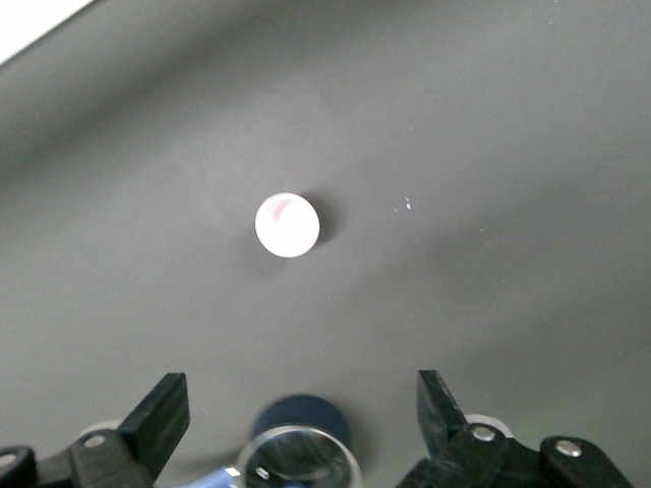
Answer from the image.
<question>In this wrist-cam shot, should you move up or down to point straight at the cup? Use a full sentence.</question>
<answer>From the wrist cam's viewpoint, getting the tool on the cup means going up.</answer>
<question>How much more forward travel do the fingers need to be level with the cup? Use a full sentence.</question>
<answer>Along where the gripper points, the separation between its tips and the cup is 37.9cm.</answer>
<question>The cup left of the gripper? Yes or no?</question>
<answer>yes</answer>
